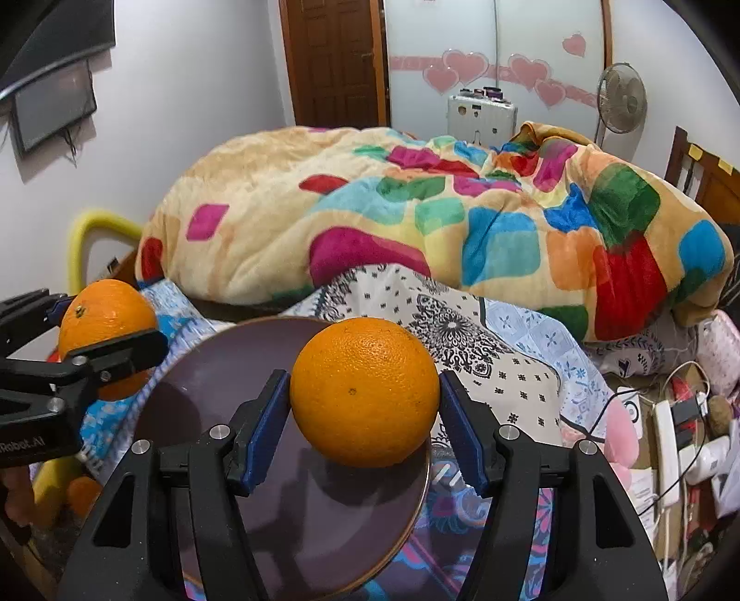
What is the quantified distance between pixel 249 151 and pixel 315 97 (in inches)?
81.18

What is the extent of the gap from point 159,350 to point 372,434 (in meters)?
0.102

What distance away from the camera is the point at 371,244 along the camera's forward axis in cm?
33.2

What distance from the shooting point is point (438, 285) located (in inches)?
12.76

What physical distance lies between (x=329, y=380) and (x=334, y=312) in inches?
8.50

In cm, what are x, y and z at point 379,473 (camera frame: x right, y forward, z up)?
(1.0, 13.5, -8.9)

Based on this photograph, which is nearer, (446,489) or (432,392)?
(432,392)

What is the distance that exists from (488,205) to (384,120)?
158.1 cm

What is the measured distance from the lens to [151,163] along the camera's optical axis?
103.5cm

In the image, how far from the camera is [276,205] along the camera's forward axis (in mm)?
445

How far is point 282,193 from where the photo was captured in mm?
459

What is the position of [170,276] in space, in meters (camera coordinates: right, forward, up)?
(-0.406, 0.510, 0.064)

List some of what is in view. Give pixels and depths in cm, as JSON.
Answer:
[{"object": "patterned bedsheet", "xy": [486, 361], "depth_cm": 19.2}, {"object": "thick multicoloured blanket", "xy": [416, 217], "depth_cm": 41.0}]

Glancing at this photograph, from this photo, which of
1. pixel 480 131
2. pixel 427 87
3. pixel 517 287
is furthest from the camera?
pixel 427 87

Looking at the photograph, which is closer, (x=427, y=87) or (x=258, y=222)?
(x=258, y=222)

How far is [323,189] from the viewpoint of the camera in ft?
1.583

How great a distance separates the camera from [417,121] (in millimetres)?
1544

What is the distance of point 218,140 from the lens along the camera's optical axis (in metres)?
1.500
